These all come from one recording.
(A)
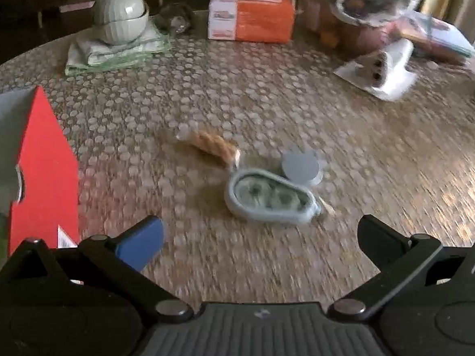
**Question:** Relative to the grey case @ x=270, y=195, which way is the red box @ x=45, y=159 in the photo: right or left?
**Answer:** Left

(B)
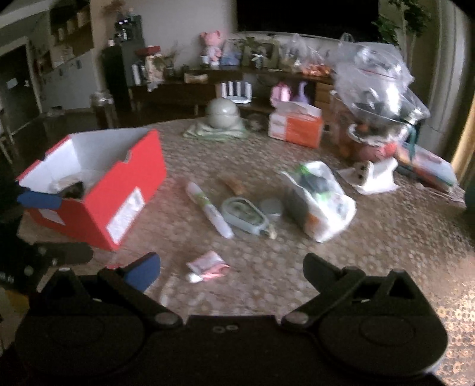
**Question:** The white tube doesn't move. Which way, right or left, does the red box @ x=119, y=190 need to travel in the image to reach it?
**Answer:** Right

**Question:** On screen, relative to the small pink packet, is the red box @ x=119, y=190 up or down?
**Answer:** Up

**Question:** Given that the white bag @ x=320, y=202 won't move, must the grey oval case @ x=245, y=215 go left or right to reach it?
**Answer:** Right

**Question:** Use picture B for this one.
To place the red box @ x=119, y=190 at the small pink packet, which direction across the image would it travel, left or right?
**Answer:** Right

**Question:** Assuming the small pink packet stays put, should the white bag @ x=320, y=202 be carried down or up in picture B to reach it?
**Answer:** Down

